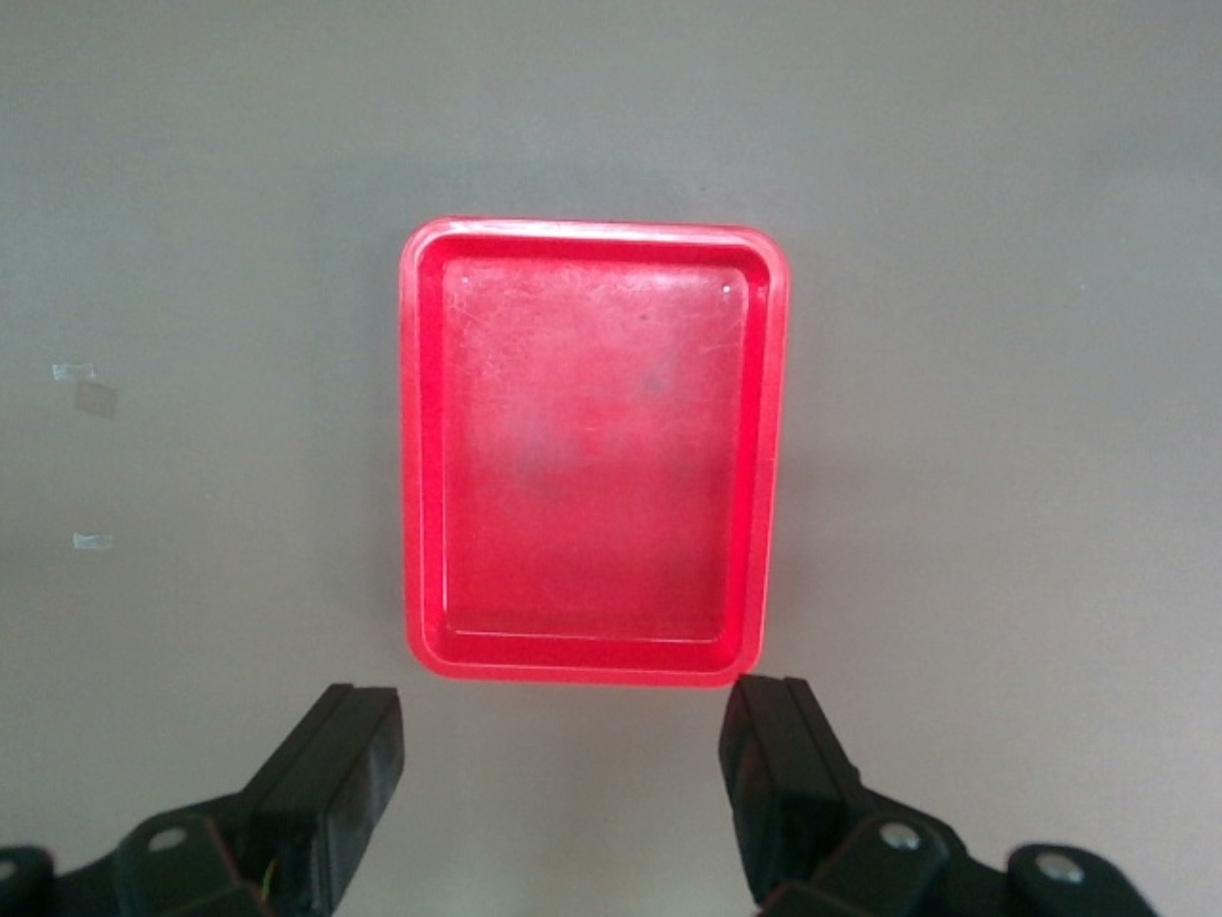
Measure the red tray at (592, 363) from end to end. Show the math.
True size ≈ 33.0 cm
Edge pixels: (581, 680), (596, 224)
Size in the image = √((596 - 581)² + (680 - 224)²) = 456 px
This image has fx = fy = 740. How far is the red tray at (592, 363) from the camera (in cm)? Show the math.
Depth = focal length × true size / size in the image = 740 × 33.0 / 456 = 53.6 cm
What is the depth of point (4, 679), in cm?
59.2
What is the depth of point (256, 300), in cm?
53.5
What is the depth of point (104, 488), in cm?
56.3
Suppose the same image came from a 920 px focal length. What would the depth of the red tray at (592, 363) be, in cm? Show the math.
Depth = focal length × true size / size in the image = 920 × 33.0 / 456 = 66.6 cm
